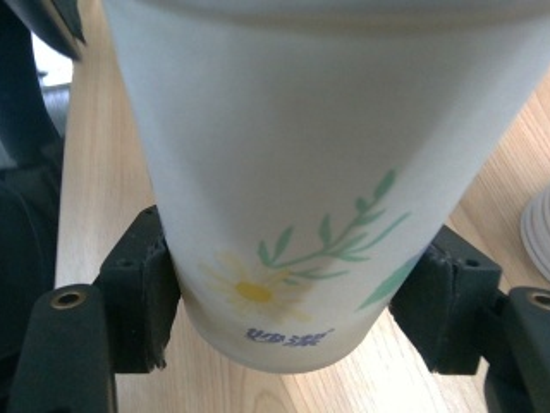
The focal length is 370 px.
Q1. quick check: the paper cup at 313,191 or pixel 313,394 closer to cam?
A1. Looking at the paper cup at 313,191 and pixel 313,394, what sits nearer the lens is the paper cup at 313,191.

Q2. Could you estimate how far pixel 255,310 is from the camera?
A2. Looking through the camera, pixel 255,310 is about 71 mm away.

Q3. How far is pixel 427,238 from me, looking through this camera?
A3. Pixel 427,238 lies at roughly 66 mm from the camera.

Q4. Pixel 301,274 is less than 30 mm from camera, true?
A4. Nope

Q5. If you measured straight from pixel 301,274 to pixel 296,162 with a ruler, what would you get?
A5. The vector from pixel 301,274 to pixel 296,162 has a length of 24 mm.

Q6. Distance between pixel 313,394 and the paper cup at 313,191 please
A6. The distance from pixel 313,394 to the paper cup at 313,191 is 148 mm.

